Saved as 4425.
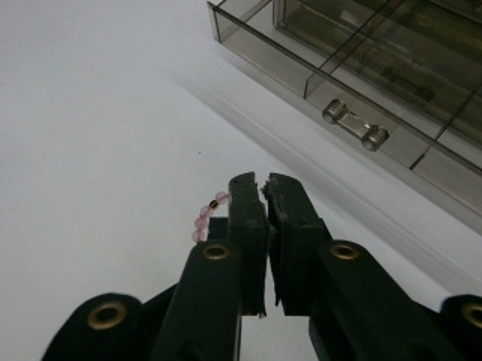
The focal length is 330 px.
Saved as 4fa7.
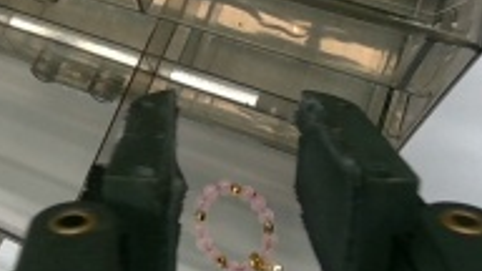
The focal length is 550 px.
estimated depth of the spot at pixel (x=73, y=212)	0.072 meters
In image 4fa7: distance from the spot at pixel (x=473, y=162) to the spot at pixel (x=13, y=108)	0.181 meters
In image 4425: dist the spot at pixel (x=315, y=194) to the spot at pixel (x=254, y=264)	0.136 meters
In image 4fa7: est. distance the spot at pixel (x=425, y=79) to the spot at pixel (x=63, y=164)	0.141 meters
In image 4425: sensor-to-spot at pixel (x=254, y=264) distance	0.077 meters
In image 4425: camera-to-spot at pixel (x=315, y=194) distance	0.205 meters
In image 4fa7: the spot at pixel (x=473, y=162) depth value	0.210 meters
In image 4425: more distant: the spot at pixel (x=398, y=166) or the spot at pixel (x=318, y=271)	the spot at pixel (x=398, y=166)
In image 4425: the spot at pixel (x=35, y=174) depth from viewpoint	0.221 meters
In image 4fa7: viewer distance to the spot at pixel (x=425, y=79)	0.127 meters
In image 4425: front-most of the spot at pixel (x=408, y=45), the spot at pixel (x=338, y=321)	the spot at pixel (x=338, y=321)
